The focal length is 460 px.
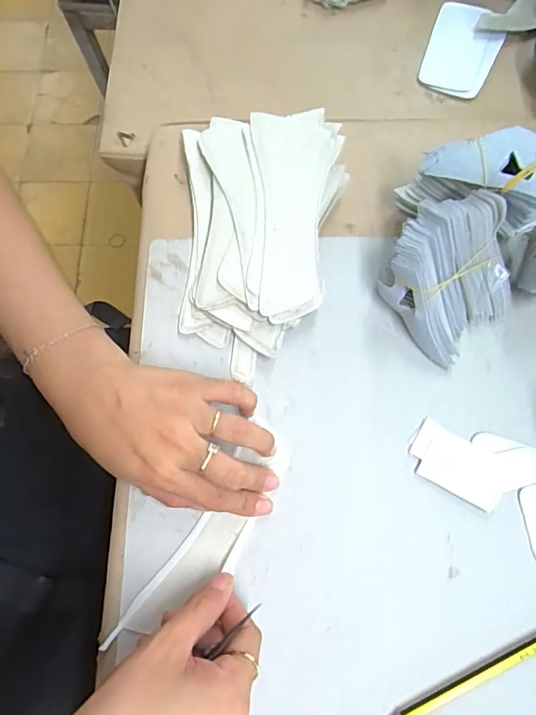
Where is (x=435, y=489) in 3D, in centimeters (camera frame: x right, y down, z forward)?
(11.3, 8.9, 30.8)

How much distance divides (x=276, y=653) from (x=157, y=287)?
0.268 metres

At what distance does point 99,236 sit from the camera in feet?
4.041

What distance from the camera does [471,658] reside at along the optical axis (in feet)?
0.916

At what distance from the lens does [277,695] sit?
11.15 inches

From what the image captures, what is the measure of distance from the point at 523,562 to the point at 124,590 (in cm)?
26.0

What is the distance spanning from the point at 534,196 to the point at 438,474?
0.624ft

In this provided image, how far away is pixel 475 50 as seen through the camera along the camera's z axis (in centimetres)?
44.1

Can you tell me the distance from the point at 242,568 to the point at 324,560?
0.055m

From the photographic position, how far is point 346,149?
378mm

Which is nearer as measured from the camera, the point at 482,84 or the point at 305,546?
the point at 305,546

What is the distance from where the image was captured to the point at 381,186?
37.3 cm

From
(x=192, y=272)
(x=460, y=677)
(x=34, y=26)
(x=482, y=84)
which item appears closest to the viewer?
(x=460, y=677)

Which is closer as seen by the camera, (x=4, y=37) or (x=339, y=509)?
(x=339, y=509)

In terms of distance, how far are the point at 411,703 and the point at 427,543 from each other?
0.092m

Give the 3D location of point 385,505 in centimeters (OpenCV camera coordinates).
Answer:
(8.0, 10.1, 31.1)

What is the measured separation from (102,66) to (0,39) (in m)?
0.880

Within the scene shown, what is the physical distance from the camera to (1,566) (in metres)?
0.302

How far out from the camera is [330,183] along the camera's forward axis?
1.151 feet

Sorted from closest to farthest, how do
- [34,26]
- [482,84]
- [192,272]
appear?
[192,272]
[482,84]
[34,26]

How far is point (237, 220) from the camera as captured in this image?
344 mm

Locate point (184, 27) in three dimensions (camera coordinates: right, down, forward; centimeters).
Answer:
(-8.6, -33.6, 46.5)
